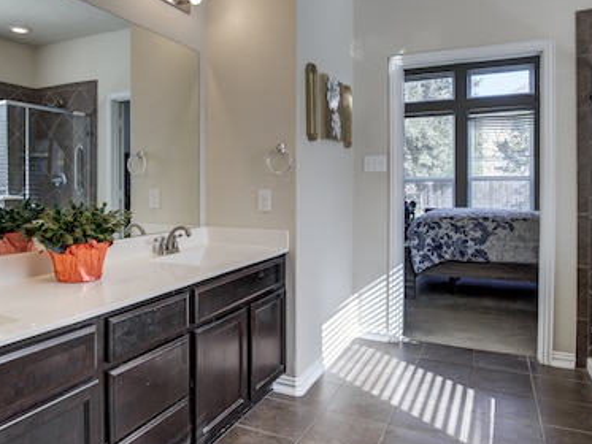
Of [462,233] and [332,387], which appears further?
[462,233]

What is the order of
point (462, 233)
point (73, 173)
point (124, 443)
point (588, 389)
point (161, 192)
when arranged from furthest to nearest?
point (462, 233), point (588, 389), point (161, 192), point (73, 173), point (124, 443)

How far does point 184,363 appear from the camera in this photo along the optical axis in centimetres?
190

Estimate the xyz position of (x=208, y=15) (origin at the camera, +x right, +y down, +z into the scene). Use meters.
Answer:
(-0.52, -1.22, 2.73)

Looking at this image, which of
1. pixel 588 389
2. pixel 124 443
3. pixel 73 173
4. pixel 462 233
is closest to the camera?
pixel 124 443

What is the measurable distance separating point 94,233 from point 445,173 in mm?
6131

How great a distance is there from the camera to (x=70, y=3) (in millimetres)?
1889

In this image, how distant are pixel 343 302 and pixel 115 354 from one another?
217cm

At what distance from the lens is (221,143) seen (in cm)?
278

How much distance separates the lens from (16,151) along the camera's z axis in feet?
5.74

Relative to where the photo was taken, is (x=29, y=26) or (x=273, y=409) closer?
(x=29, y=26)

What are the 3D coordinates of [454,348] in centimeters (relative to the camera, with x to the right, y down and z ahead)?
(108, 86, 357)

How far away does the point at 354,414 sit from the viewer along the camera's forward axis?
2.56 metres

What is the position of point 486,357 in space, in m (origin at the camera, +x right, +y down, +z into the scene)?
(1.22, 0.87, 3.39)

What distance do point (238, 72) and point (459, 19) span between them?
1.64 m

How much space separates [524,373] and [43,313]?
2819mm

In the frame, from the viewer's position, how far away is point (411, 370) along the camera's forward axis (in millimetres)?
3154

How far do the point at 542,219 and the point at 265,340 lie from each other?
197 cm

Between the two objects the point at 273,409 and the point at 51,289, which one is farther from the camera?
the point at 273,409

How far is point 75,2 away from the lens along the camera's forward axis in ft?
6.26

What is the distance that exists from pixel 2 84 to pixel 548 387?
124 inches

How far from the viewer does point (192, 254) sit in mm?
2569

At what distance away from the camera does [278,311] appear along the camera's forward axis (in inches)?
104
